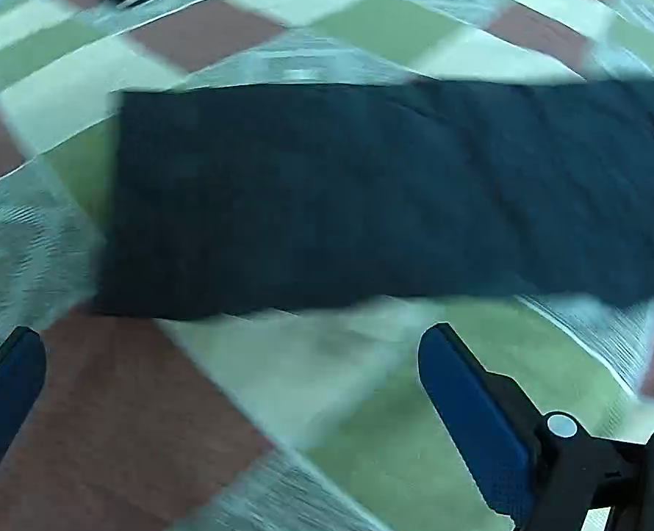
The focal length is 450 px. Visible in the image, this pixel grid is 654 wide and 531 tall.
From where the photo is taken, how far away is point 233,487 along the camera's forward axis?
129 mm

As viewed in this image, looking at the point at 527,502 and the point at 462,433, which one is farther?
the point at 462,433

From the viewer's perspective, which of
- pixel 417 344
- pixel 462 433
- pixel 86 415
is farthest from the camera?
pixel 417 344

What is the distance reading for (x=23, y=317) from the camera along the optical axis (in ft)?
0.490

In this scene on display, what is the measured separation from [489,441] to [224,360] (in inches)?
3.94

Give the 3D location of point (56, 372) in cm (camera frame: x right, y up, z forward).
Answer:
(-9.6, -4.3, 14.2)

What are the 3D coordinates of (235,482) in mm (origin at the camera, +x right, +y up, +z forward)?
(-26, -69, 130)

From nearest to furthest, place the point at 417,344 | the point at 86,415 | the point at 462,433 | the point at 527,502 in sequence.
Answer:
the point at 527,502 → the point at 462,433 → the point at 86,415 → the point at 417,344

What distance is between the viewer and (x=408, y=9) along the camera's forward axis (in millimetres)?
328

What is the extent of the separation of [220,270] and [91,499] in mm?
94

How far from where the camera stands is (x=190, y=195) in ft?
0.559

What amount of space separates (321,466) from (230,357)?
0.050 m

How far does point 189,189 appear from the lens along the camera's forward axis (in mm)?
172

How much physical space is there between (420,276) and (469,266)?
0.89 inches

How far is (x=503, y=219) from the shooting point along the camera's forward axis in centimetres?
18.3

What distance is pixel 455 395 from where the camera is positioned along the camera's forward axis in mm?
95

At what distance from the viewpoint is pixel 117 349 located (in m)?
0.151

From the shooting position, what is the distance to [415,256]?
172 millimetres

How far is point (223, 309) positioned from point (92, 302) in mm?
53

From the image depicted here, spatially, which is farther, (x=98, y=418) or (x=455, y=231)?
(x=455, y=231)

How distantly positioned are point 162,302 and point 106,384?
0.037 m

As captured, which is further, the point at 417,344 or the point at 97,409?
the point at 417,344

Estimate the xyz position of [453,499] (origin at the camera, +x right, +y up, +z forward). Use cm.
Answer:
(4.4, -7.7, 13.1)
